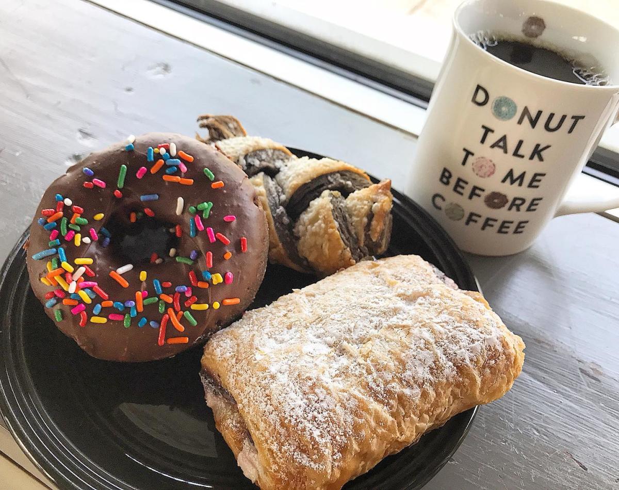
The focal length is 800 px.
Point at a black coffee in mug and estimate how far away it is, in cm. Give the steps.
Pixel: (541, 59)
Edges: (470, 37), (607, 81)
Apparent size = √((607 - 470)² + (81 - 37)²) = 144 px
Physical size ≈ 6.5 cm
Distance = focal length · physical size / apparent size = 800 · 6.5 / 144 = 36.1 cm
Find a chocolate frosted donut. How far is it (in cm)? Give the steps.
Pixel: (147, 248)
Edges: (41, 300), (255, 194)
Apparent size = √((255 - 41)² + (300 - 194)²) = 239 px
Physical size ≈ 9.9 cm
Distance = focal length · physical size / apparent size = 800 · 9.9 / 239 = 33.1 cm
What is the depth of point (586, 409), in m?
0.36
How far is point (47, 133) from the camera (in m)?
0.44
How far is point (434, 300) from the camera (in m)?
0.33
